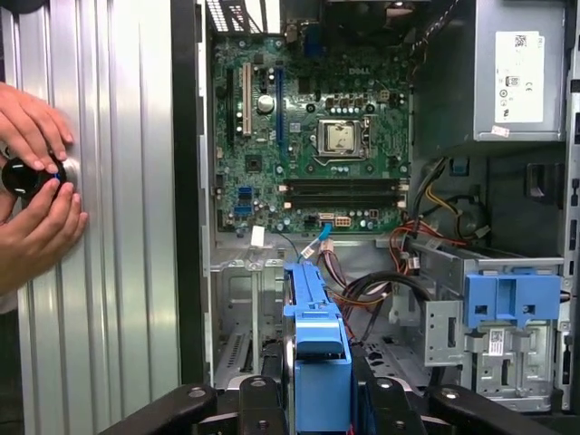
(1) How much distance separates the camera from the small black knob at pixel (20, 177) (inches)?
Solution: 16.4 inches
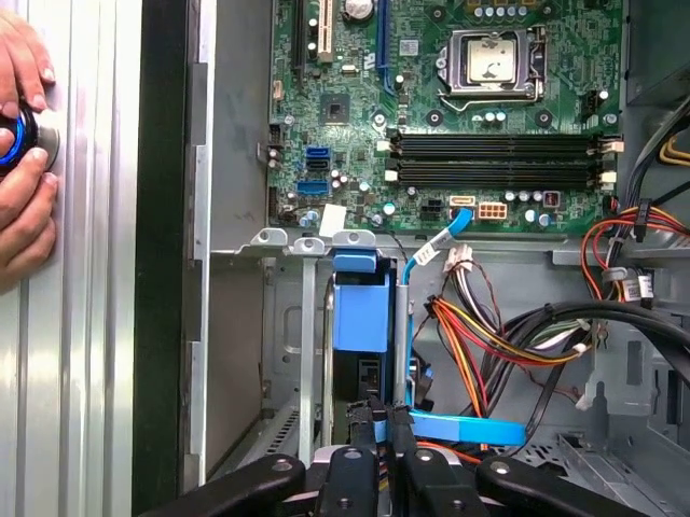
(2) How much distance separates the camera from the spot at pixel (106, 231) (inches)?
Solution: 13.6 inches
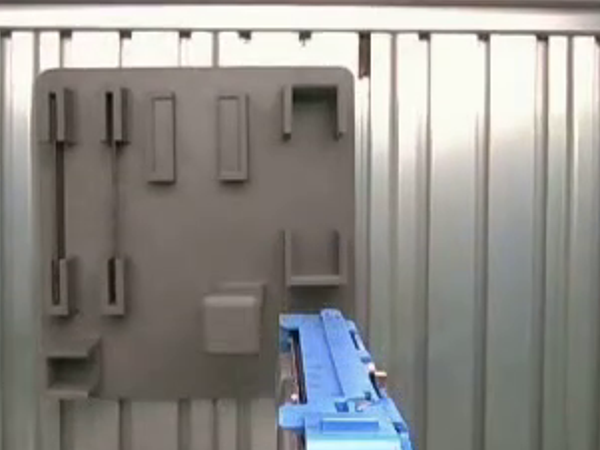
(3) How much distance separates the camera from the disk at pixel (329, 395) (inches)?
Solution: 7.1 inches
